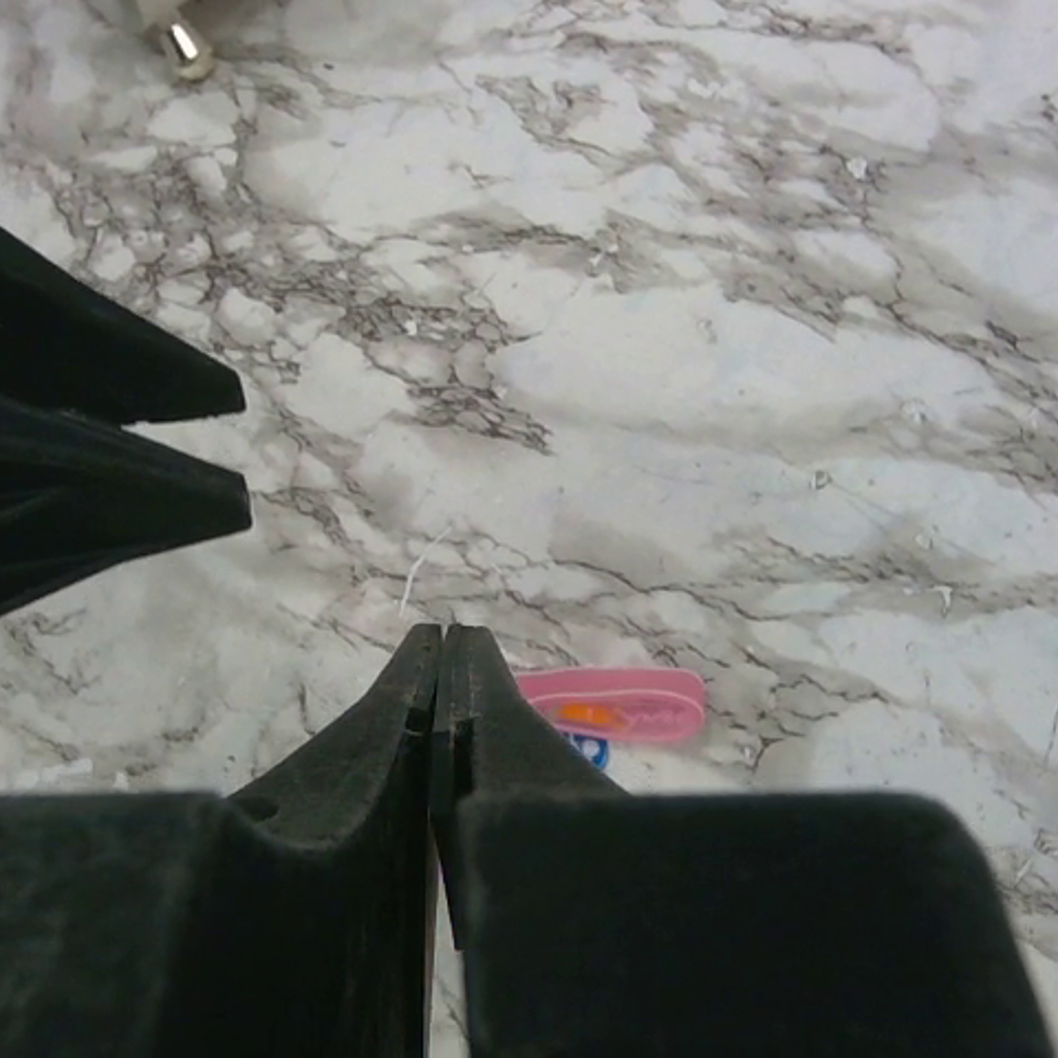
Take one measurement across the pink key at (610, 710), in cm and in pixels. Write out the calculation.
Real span: about 2.4 cm
Endpoints: (610, 668), (610, 739)
Apparent span = 739 - 668 = 71 px
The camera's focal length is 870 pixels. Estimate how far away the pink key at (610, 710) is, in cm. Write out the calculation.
Distance from the camera = focal length * real span / apparent span = 870 * 2.4 / 71 = 29.4 cm
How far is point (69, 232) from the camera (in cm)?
45.7
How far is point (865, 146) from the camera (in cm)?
37.6
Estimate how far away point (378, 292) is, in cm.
39.9
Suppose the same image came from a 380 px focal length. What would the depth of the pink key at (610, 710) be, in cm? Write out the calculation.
Distance from the camera = focal length * real span / apparent span = 380 * 2.4 / 71 = 12.8 cm
